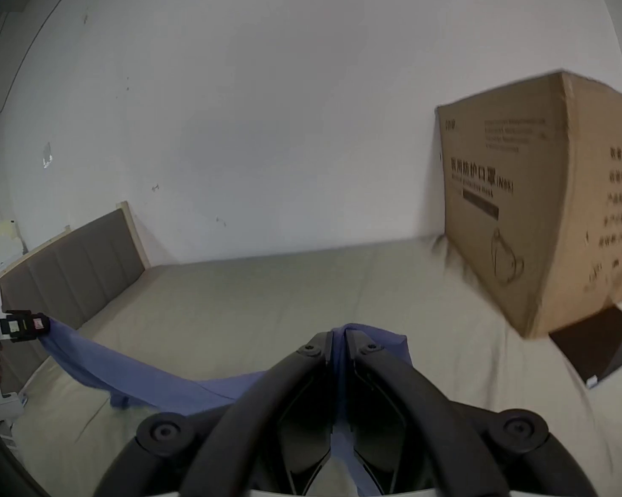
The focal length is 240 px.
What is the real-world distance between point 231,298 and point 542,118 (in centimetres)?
88.3

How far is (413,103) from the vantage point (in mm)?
689

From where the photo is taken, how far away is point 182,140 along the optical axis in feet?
2.890

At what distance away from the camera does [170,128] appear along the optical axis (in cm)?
86.4

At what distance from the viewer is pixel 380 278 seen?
682mm

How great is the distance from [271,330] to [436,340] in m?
0.378

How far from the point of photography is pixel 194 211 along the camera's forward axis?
3.328ft

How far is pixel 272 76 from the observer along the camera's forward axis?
72.6 centimetres

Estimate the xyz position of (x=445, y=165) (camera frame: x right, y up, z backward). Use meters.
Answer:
(0.477, 0.294, -0.737)

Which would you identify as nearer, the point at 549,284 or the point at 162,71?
the point at 549,284

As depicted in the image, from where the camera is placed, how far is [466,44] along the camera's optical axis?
1.744 feet

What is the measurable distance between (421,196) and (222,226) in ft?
2.723

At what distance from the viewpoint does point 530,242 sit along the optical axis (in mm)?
318

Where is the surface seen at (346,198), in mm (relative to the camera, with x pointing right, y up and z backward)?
(131, 189, -882)

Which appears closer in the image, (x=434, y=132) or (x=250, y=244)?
(x=434, y=132)

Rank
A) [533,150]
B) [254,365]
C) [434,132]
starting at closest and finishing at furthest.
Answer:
[533,150]
[254,365]
[434,132]

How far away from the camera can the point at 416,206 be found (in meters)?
0.850

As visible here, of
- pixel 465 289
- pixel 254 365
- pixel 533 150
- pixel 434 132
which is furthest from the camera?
pixel 434 132

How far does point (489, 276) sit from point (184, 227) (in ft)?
3.960

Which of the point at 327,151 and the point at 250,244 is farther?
the point at 250,244

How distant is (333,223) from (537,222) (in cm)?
71.2

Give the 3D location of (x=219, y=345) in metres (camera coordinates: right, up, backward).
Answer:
(-0.231, -0.239, -0.547)

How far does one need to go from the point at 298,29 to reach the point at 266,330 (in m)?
0.988
